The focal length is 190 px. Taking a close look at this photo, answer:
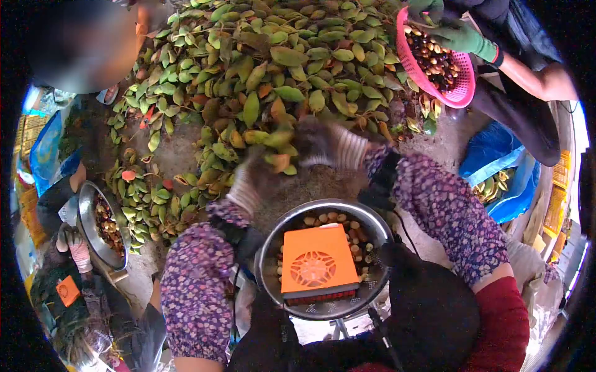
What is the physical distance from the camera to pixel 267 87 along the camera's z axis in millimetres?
350

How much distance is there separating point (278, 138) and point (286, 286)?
0.882 ft

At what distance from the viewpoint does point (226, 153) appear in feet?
1.291

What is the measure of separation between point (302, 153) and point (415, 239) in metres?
0.508

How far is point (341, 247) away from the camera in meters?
0.231

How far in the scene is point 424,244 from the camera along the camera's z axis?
59.2 centimetres

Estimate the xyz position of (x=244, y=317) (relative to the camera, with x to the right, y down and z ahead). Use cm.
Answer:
(-15.4, 32.3, 41.1)

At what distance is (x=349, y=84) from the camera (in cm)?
39.6

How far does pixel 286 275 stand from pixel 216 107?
0.397 metres

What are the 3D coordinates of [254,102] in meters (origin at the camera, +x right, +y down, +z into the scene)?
(-0.100, -0.190, 0.352)

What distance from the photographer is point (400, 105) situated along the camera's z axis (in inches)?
17.06

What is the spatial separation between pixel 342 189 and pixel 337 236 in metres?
0.260

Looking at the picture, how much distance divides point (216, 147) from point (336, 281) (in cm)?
36.9

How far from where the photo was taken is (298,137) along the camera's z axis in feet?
1.261

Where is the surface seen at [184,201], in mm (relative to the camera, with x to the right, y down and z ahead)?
(-331, 17, 458)

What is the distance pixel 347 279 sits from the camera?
0.620 feet

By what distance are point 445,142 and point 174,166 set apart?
33.22 inches

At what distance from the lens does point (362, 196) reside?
509 millimetres
